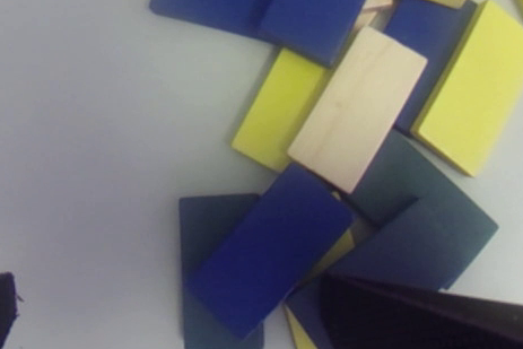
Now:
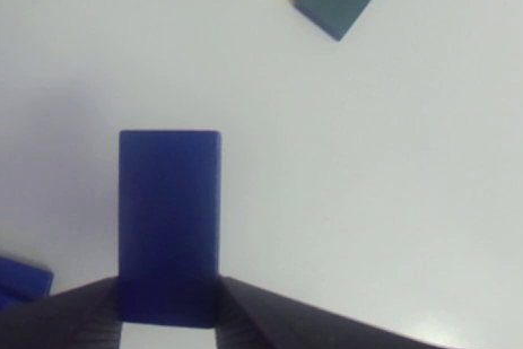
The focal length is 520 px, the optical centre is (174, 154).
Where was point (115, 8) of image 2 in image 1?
out of view
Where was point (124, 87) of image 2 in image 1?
out of view
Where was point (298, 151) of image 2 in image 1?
out of view
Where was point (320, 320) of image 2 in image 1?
on the gripper
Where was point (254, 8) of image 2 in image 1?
out of view
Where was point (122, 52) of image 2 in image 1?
out of view
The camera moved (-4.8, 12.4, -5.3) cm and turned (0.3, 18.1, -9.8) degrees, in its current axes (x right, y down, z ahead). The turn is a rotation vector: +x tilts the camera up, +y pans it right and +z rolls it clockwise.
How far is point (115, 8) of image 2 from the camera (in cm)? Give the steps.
Same point in image 1: out of view, so can't triangulate
Depth by eye ≈ 18.0 cm
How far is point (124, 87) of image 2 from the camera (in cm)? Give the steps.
Same point in image 1: out of view, so can't triangulate
Depth by eye ≈ 17.5 cm
